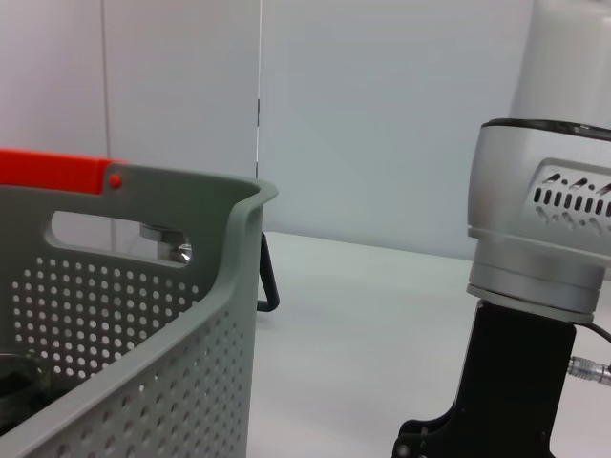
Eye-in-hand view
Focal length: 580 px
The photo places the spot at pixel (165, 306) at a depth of 382 mm.
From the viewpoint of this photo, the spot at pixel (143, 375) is 210 mm away.
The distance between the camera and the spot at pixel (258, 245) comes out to 310 mm.
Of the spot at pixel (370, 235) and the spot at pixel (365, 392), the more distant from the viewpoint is the spot at pixel (370, 235).
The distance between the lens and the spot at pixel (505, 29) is 769 mm.
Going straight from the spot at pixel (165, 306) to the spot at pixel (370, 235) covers 559 mm.
